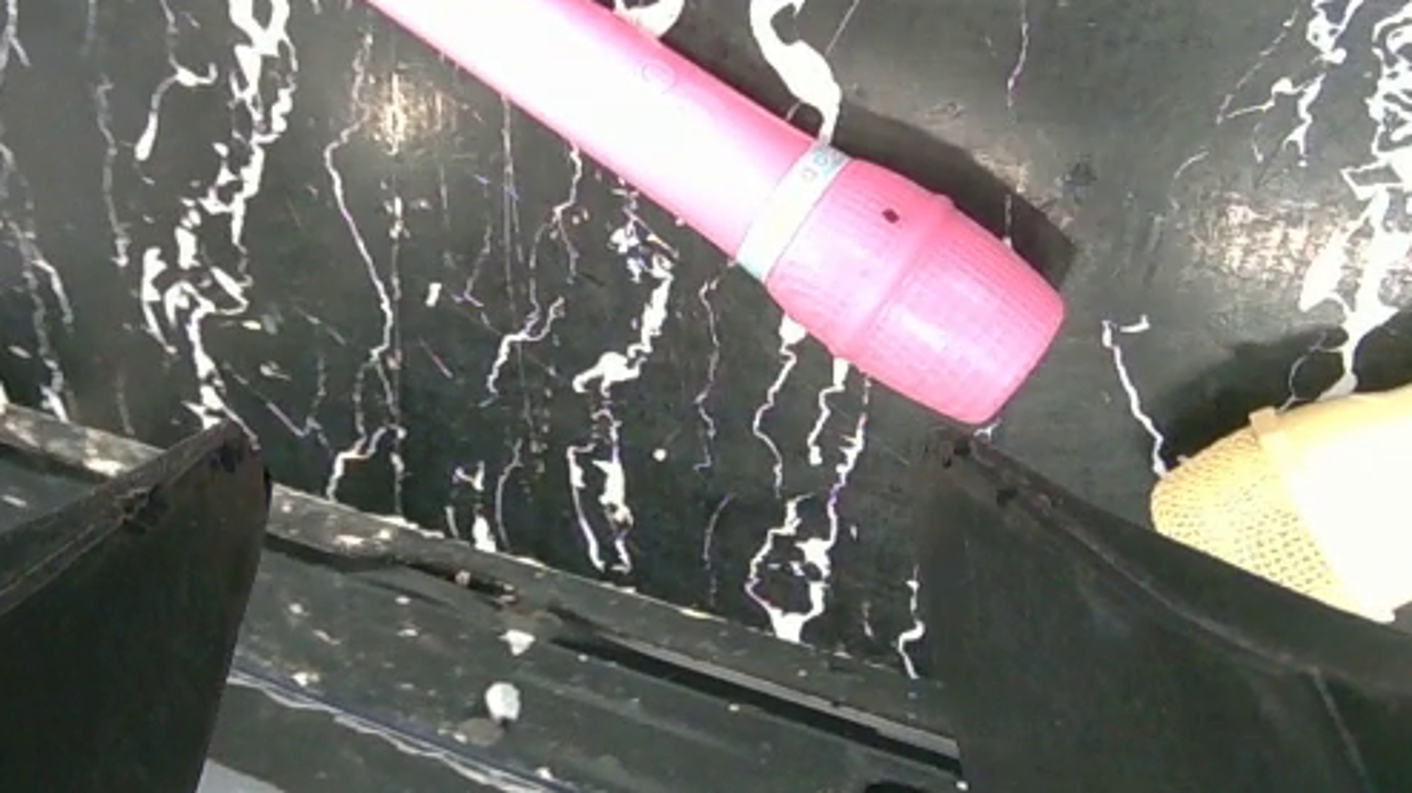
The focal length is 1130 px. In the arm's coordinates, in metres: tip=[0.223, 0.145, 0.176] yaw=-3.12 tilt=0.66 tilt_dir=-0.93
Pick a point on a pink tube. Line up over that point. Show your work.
Pink tube: at (654, 158)
Spot straight below the gripper: (811, 221)
Error right in the picture ≈ -0.040 m
Error up in the picture ≈ 0.010 m
Picture right, in the arm's axes = (cos(yaw), sin(yaw)) = (cos(-3.12), sin(-3.12)) = (-1.000, -0.022)
Picture up, in the arm's axes = (-sin(yaw), cos(yaw)) = (0.022, -1.000)
Move = error right * picture right + error up * picture up = -0.040 * (-1.000, -0.022) + 0.010 * (0.022, -1.000) = (0.040, -0.009) m
Goal = tip + move = (0.223, 0.145) + (0.040, -0.009) = (0.263, 0.136) m
Distance to move = sqrt(0.040^2 + (-0.009)^2) = 0.041 m
Lined up already (within 0.02 m)? 0.041 >= 0.02, so no
